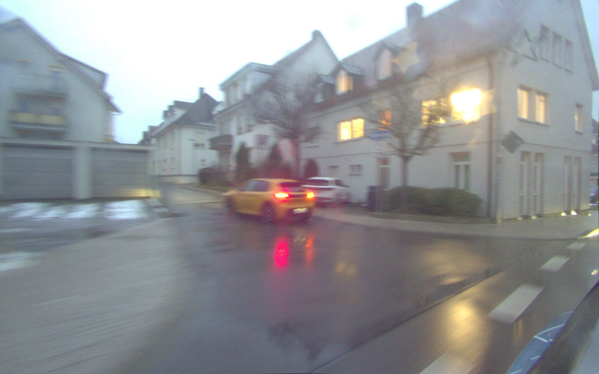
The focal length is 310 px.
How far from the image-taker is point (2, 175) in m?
12.6

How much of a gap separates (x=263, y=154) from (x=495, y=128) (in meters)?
15.5

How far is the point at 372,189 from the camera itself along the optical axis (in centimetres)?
1524

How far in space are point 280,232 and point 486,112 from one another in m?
10.0

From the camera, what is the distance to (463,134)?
13402 mm

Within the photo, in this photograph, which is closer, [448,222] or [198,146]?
[448,222]

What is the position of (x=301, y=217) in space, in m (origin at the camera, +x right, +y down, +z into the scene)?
(0.18, 1.05, 9.97)

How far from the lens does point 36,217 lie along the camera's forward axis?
9648mm

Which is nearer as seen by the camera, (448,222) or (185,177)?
(448,222)

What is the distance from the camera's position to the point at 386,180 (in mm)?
17451

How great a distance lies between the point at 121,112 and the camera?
31168mm

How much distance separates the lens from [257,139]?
722 inches

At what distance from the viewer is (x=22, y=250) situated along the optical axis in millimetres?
5766

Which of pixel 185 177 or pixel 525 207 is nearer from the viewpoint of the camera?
pixel 525 207

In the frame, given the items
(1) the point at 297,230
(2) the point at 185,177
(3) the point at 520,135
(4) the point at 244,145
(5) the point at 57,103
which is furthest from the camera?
(2) the point at 185,177

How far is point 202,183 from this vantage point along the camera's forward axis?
30414mm

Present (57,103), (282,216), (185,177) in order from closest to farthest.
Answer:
(282,216) → (57,103) → (185,177)

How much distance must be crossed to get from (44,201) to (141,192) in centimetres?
373

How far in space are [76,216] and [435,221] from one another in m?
12.2

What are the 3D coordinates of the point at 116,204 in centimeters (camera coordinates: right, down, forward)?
(-729, 83, 1261)

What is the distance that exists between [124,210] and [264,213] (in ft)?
17.8

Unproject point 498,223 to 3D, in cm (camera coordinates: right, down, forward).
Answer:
(740, 142, 1130)

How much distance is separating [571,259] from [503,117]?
29.4 feet
